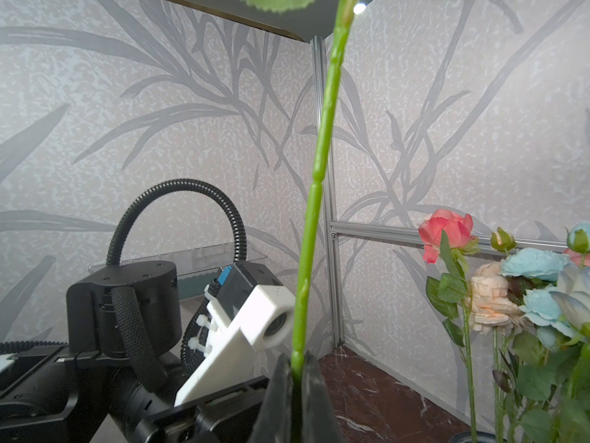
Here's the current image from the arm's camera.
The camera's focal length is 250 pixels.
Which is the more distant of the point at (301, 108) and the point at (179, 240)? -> The point at (301, 108).
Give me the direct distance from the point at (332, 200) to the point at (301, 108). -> ~291 millimetres.
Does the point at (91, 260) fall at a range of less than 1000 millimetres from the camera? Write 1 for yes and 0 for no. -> 1
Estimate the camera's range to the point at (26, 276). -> ~462 millimetres.
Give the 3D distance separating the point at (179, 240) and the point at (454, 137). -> ~664 millimetres.
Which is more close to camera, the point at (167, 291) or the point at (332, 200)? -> The point at (167, 291).
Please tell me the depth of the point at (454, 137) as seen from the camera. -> ~537 millimetres.
